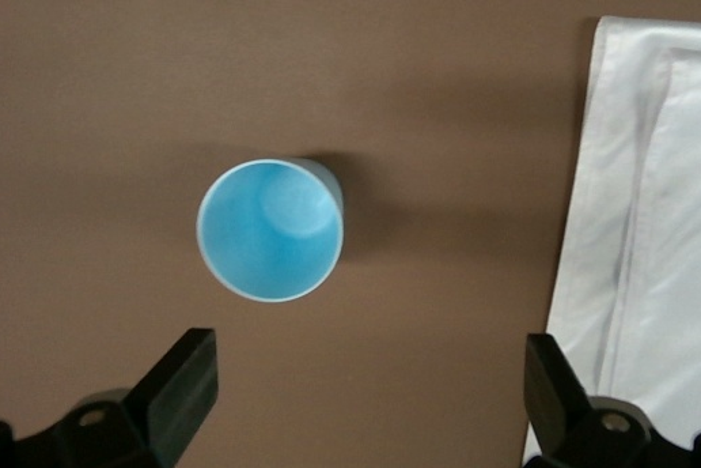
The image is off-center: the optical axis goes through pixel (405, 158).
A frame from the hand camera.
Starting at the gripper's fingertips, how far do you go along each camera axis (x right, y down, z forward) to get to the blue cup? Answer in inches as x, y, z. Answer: (-3.2, -0.6, 7.4)
